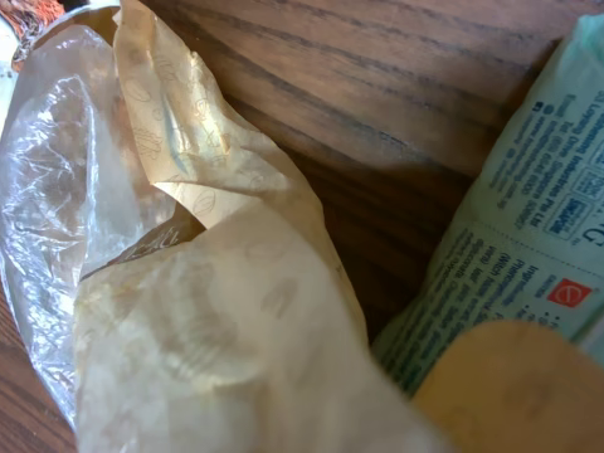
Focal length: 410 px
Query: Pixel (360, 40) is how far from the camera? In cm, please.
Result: 10.2 centimetres
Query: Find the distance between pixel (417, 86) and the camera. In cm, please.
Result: 9.9 centimetres
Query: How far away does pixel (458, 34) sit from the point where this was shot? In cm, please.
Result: 9.4 centimetres
